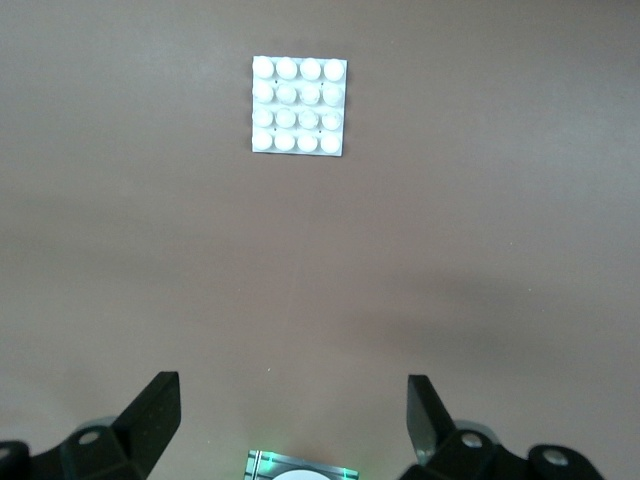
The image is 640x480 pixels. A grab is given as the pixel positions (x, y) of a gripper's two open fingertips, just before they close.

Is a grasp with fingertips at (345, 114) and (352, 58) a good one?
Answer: No

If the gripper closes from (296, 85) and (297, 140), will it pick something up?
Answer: No

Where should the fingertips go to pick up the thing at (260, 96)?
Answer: [[300, 110], [303, 54]]

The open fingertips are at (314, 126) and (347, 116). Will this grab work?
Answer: Yes

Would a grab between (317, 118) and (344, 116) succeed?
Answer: Yes

